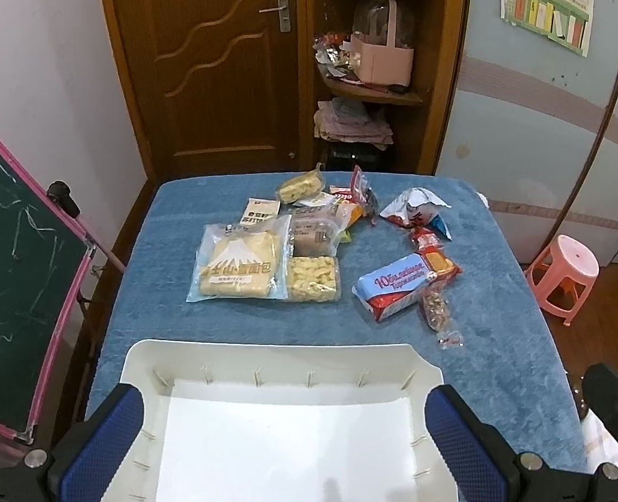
- Give me the range from the camera to point <193, 397>. (in metres) Answer in JSON.
- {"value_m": 0.350}
- Which sits in front relative to the camera, point <324, 147> or point <165, 477>? Answer in JSON.
- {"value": "point <165, 477>"}
- More than 2.6 m between the camera and point <343, 128>? Answer in JSON.
- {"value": false}
- How far would I have to move to get from point <263, 455> to point <85, 45> in a straight line (metres)? Answer in JSON.
- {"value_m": 1.520}
- If you stretched a string from point <165, 477> straight to point <343, 128>, how long would it be (metres)? Answer in JSON.
- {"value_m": 1.261}
